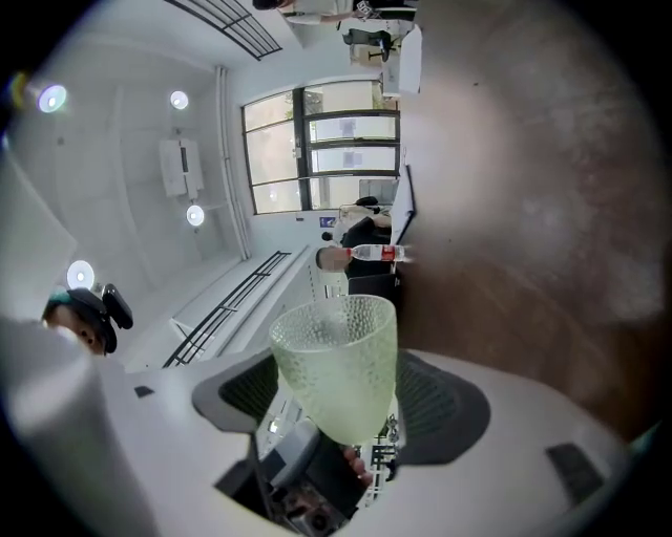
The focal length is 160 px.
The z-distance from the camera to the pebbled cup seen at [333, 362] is eight centimetres.
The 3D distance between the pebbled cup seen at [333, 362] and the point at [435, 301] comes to thirty centimetres.
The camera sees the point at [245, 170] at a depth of three hundred eighty-two centimetres.
